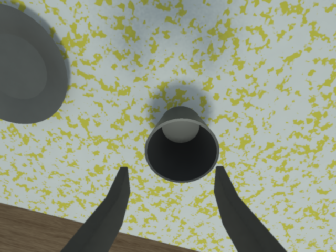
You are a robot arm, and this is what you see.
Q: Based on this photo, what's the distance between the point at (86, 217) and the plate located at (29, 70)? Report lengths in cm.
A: 27.2 cm
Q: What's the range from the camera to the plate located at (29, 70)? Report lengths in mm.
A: 290 mm
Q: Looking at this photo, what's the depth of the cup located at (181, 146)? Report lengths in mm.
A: 320 mm
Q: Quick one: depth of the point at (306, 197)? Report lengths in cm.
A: 36.8 cm
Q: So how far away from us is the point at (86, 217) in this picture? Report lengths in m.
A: 0.405 m
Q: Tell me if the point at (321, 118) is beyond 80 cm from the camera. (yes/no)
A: No
